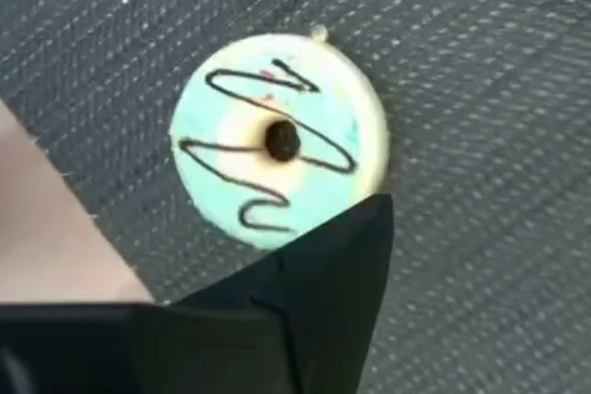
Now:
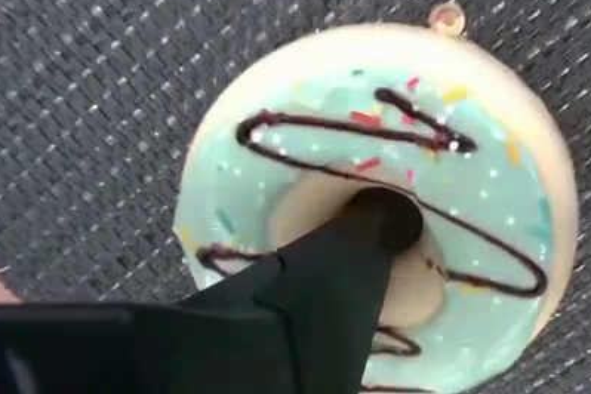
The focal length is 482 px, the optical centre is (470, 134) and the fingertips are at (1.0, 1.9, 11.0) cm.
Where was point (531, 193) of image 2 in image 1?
[346, 115]
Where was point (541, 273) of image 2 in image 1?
[351, 160]
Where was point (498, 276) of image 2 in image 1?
[330, 160]
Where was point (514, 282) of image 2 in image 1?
[338, 164]
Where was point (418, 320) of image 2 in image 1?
[289, 187]
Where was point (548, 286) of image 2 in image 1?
[358, 170]
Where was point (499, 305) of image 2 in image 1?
[331, 178]
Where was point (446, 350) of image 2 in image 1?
[303, 204]
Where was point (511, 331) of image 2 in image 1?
[337, 194]
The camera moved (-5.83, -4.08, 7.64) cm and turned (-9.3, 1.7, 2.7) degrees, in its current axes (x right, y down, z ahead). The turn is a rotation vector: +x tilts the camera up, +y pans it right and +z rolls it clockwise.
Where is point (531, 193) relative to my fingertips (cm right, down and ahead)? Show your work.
Same point in image 1: (346, 115)
Lens distortion: small
Without the rotation = (346, 115) rotated by (9.3, -1.7, -2.7) degrees = (325, 41)
Shift in x = 325 - 531 = -206 px
Pixels from centre = 325 - 470 = -145 px
Depth = (focal length * move right - pixels from centre * move ahead) / shift = (482 * (-5.83) - (-145) * 7.64) / (-206) = (-2810.06 - (-1107.8)) / (-206) = -1702.26 / (-206) = 8.3 cm
Right of the camera = (x - centre x) * depth / focal length = (531 - 470) * 8.3 / 482 = 1.1 cm
Down from the camera = (y - centre y) * depth / focal length = (193 - 134) * 8.3 / 482 = 1.0 cm
Offset = (right, down, depth) - fingertips = (1.1, 1.0, 8.3) - (1.0, 1.9, 11.0) = (0.1, -0.9, -2.7) cm
Between the fingers? maybe
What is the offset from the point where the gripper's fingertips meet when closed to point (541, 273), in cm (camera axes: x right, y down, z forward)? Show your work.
Same point in image 1: (351, 160)
Lens distortion: small
Without the rotation = (351, 160) rotated by (9.3, -1.7, -2.7) degrees = (335, 87)
Shift in x = 335 - 541 = -206 px
Pixels from centre = 335 - 470 = -135 px
Depth = (focal length * move right - pixels from centre * move ahead) / shift = (482 * (-5.83) - (-135) * 7.64) / (-206) = (-2810.06 - (-1031.4)) / (-206) = -1778.66 / (-206) = 8.6 cm
Right of the camera = (x - centre x) * depth / focal length = (541 - 470) * 8.6 / 482 = 1.3 cm
Down from the camera = (y - centre y) * depth / focal length = (273 - 134) * 8.6 / 482 = 2.5 cm
Offset = (right, down, depth) - fingertips = (1.3, 2.5, 8.6) - (1.0, 1.9, 11.0) = (0.3, 0.6, -2.4) cm
Between the fingers? yes
